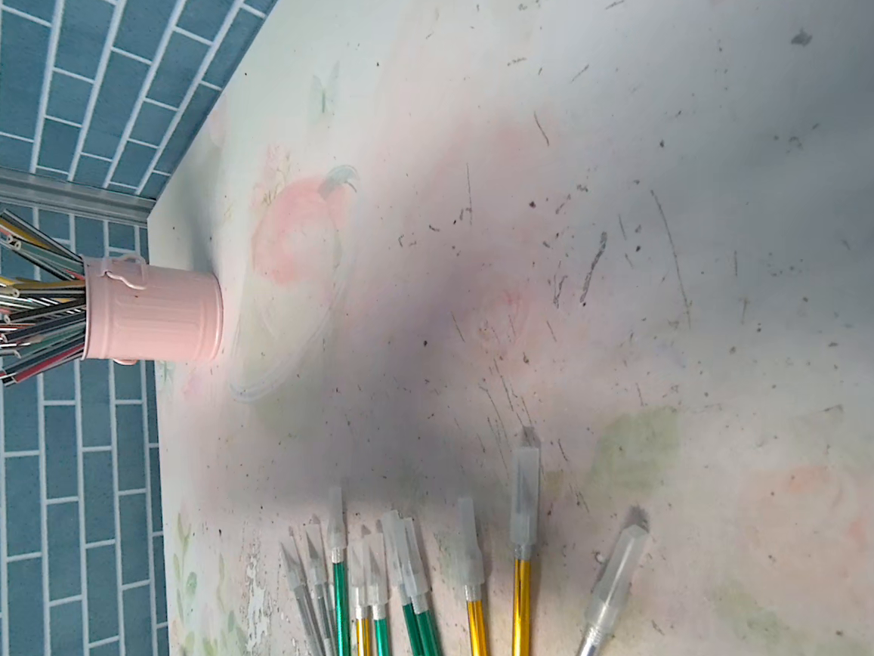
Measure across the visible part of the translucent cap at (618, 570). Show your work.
Physical span ≈ 4.9 cm
Opposite edges: (595, 630), (638, 523)
Apparent span = √((638 − 595)² + (630 − 523)²) = 115 px
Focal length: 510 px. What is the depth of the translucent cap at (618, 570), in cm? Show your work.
Depth = focal length × physical span ÷ apparent span = 510 × 4.9 ÷ 115 = 21.7 cm
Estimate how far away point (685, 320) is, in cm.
18.8
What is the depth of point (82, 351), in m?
0.47
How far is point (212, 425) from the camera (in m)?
0.56
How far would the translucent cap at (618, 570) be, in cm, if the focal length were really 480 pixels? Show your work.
Depth = focal length × physical span ÷ apparent span = 480 × 4.9 ÷ 115 = 20.5 cm
